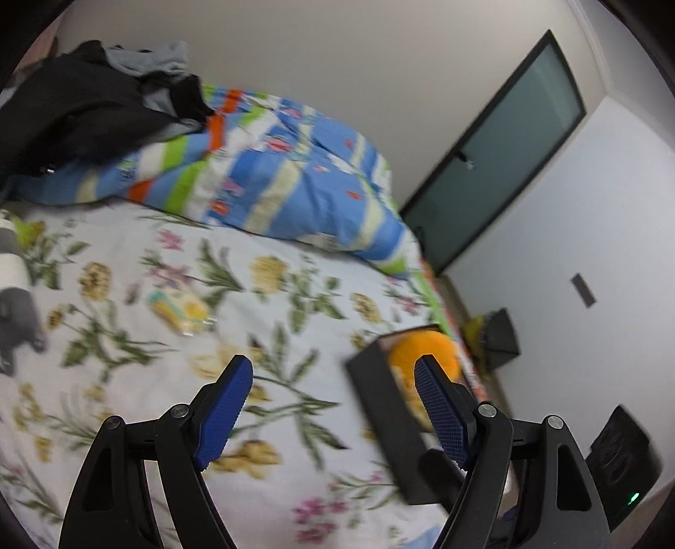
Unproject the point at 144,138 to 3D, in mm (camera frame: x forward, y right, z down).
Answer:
(358, -393, -306)

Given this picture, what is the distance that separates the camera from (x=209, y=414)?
2.80 inches

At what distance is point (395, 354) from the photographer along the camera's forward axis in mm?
510

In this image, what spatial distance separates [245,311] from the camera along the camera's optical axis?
0.46 metres

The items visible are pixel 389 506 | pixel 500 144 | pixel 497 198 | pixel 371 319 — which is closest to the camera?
pixel 389 506

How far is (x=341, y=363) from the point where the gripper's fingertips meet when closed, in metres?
0.38

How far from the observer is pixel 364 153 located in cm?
102.7

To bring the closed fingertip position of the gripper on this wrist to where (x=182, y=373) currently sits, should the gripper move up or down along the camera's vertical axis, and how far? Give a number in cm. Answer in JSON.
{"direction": "down", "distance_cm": 9.3}

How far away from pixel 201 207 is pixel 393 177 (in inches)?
44.02

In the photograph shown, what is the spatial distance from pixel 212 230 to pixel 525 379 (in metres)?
2.11

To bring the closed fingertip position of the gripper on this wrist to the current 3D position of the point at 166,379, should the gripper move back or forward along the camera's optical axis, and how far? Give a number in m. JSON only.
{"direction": "forward", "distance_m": 0.174}

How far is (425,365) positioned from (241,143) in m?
0.63

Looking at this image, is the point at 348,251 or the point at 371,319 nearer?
the point at 371,319

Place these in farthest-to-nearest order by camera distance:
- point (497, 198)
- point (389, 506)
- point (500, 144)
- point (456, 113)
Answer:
point (497, 198) > point (500, 144) > point (456, 113) > point (389, 506)

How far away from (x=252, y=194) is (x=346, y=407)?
475mm

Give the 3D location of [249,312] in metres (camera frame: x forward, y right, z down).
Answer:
(0.459, -0.157, 0.045)

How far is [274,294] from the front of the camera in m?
0.52

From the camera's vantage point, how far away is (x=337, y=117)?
38.74 inches

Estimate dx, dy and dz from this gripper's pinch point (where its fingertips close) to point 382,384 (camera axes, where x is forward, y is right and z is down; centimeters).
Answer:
(28.0, 7.8, 12.7)

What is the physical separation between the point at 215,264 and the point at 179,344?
0.616ft

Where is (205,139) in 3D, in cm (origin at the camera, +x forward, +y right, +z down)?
(47.1, -29.8, -34.1)

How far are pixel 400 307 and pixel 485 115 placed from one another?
1.25 meters

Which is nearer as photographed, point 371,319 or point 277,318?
point 277,318

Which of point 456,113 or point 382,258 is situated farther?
point 456,113

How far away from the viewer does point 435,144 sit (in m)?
1.18

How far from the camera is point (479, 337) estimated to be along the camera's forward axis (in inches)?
63.23

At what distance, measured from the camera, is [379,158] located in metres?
1.12
